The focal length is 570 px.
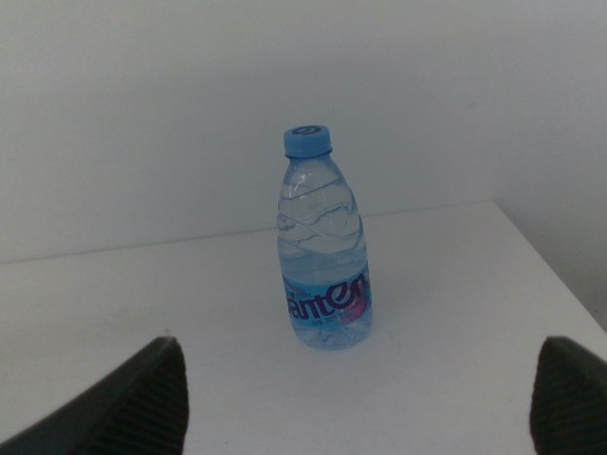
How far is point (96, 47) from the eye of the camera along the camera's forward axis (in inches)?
22.68

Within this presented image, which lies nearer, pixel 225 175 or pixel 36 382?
pixel 36 382

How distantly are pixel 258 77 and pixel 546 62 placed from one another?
11.72 inches

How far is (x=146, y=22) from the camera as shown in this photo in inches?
22.26

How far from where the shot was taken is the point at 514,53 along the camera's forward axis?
0.579 meters

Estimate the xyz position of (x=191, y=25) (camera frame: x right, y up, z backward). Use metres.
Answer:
(-0.109, 0.197, -0.567)

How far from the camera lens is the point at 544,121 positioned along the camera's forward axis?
2.005 ft

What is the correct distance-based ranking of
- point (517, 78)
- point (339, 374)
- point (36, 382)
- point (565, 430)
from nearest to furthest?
point (565, 430) < point (339, 374) < point (36, 382) < point (517, 78)

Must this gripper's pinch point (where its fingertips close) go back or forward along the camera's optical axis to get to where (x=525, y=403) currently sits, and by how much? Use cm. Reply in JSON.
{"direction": "forward", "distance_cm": 24.5}

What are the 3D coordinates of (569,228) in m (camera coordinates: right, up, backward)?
(0.316, -0.001, -0.669)

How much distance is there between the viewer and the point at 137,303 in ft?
1.769

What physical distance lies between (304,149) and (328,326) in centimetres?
13.2

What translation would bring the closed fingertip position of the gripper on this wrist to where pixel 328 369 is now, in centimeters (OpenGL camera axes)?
(0.6, -7.2, -29.9)

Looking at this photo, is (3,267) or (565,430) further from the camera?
(3,267)

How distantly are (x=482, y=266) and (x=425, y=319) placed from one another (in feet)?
0.332

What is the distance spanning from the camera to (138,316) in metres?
0.516

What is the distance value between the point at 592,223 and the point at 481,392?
15.07 inches

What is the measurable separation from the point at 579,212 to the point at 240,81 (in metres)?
0.416

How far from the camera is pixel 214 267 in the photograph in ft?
1.937

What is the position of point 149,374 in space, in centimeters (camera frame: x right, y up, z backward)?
(-2.6, -2.5, -9.9)

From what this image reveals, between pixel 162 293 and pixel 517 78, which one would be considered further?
pixel 517 78

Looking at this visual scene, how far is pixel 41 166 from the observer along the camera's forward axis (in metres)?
0.627

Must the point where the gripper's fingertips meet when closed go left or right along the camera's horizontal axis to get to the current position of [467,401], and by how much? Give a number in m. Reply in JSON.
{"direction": "right", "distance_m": 0.095}

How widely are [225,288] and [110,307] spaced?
0.105 meters

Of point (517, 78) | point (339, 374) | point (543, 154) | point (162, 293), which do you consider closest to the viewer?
point (339, 374)

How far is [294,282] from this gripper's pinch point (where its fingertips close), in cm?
29.2

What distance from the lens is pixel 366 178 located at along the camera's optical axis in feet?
2.098
